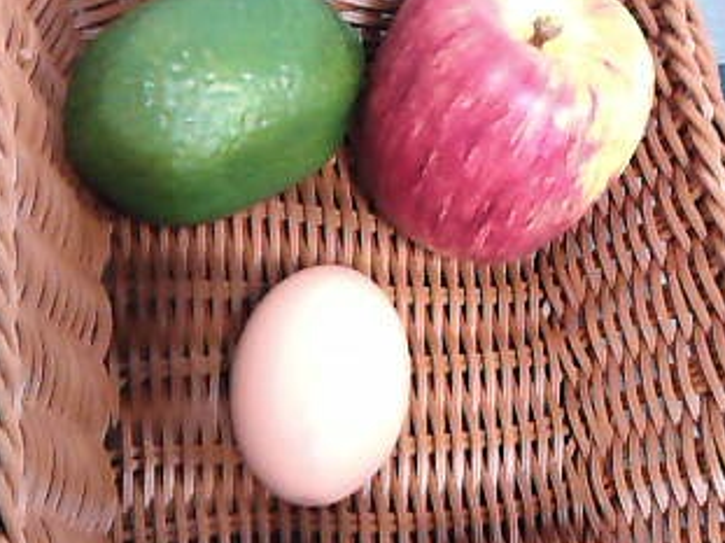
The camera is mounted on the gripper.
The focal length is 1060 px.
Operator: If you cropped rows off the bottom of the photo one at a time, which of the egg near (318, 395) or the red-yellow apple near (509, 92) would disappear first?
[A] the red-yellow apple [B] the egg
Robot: B
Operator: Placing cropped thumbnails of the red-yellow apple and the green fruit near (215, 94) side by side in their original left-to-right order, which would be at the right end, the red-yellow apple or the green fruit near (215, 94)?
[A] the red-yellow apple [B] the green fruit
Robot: A
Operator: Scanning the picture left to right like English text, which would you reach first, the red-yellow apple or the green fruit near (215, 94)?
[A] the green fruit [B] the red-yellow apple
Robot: A
